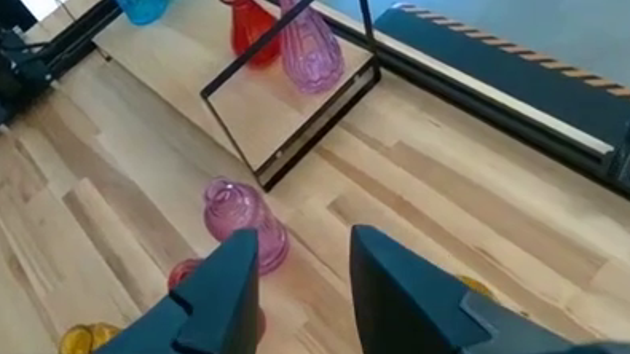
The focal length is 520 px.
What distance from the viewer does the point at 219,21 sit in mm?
706

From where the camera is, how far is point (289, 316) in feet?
1.697

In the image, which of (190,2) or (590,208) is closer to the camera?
(590,208)

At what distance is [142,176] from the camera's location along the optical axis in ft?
2.144

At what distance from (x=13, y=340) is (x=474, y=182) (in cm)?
54.4

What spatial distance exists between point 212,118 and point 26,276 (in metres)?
0.307

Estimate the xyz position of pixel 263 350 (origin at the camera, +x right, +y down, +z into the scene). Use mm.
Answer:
(-51, 168, 506)

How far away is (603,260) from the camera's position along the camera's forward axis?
48.1 centimetres

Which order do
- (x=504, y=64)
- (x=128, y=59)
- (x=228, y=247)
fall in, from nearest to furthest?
1. (x=228, y=247)
2. (x=128, y=59)
3. (x=504, y=64)

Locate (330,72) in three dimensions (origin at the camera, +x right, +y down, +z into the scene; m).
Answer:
(0.016, -0.117, 0.584)

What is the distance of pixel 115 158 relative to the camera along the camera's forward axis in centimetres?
68.1

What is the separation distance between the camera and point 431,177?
0.560 m

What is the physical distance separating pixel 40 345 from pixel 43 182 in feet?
0.772

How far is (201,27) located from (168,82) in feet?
0.327

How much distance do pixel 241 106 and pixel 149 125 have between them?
165 mm

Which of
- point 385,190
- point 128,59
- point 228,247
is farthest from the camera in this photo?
point 128,59

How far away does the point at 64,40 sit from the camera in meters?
0.827

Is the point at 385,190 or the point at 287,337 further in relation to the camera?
the point at 385,190

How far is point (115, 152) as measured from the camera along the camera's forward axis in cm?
68.6

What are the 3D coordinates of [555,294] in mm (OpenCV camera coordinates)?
(206, 101, 476)

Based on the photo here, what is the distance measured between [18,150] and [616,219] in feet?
2.493

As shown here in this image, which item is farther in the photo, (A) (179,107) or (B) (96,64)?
(B) (96,64)

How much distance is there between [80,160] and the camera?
0.696 meters
